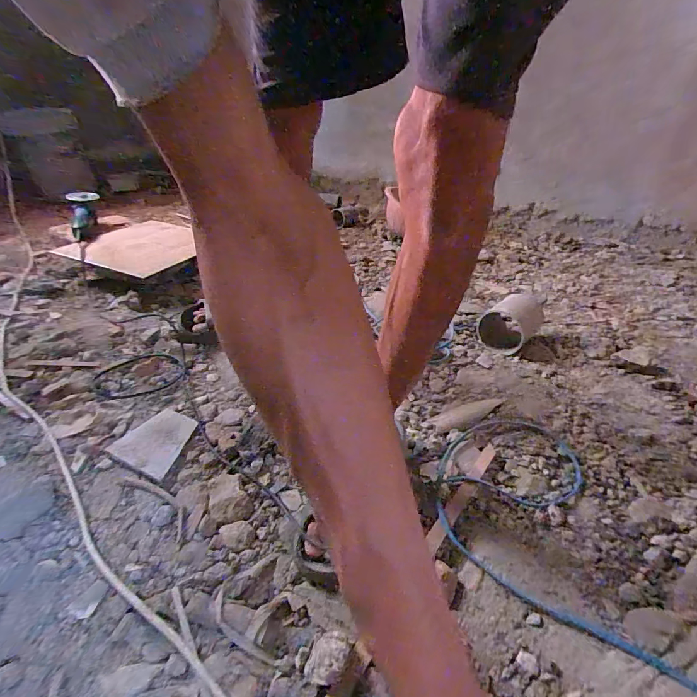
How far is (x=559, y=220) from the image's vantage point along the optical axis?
5.640 ft

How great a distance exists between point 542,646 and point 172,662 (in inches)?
16.64

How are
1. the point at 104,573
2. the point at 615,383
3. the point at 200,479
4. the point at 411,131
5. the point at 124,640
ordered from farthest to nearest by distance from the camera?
the point at 615,383 → the point at 200,479 → the point at 104,573 → the point at 124,640 → the point at 411,131

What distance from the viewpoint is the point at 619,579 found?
1.734 ft

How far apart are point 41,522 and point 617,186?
2175 millimetres

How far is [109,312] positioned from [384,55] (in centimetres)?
90.6

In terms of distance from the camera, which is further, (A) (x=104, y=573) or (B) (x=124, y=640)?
(A) (x=104, y=573)

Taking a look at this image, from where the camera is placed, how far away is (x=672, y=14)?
1475mm

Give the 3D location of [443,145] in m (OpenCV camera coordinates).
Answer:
(0.077, -0.165, 0.327)

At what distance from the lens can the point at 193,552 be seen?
21.84 inches

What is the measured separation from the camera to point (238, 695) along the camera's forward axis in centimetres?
42.1

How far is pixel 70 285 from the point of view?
48.30 inches

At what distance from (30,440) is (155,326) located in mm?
399

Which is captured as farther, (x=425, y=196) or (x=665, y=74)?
(x=665, y=74)

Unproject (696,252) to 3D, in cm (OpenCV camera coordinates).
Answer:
(135.2, -37.3, 155.6)

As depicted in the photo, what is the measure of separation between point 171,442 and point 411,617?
2.072 feet

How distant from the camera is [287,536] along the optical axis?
57.9 centimetres

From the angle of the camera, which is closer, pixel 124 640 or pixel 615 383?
pixel 124 640

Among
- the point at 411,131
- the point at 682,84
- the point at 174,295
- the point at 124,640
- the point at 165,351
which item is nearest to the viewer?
the point at 411,131

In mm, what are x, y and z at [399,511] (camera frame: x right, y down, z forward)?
(25, 80, 198)

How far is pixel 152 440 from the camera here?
714mm

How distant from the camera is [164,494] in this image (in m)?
0.63

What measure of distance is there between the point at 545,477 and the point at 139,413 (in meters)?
0.75
